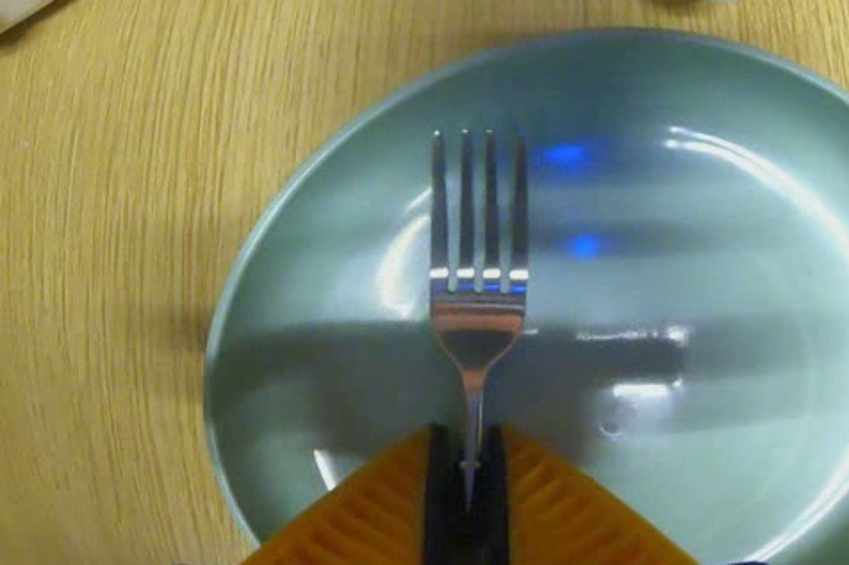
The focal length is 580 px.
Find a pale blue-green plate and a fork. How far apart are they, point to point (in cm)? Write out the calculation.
Pale blue-green plate: at (744, 369), depth ≈ 14.5 cm
Fork: at (475, 289), depth ≈ 14.7 cm
Gap across the image ≈ 8.1 cm
Depth gap = 14.7 - 14.5 = 0.2 cm
Straight-line distance = sqrt(gap across the image^2 + depth gap^2) = sqrt(8.1^2 + 0.2^2) = 8.1 cm
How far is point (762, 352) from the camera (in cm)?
14.4
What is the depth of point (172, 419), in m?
0.167
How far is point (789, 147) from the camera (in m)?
0.137
